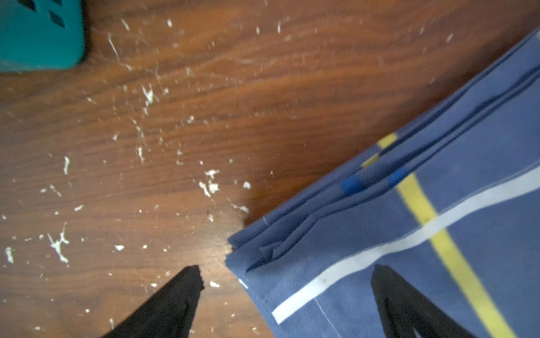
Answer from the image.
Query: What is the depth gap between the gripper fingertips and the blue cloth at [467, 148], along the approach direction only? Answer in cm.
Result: 3.1 cm or so.
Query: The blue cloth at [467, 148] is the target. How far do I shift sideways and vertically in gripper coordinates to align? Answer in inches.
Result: The gripper should go 4.0 in to the right and 2.1 in up.
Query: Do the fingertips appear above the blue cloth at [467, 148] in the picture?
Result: No.
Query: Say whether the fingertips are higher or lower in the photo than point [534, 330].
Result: The fingertips are higher in the photo.
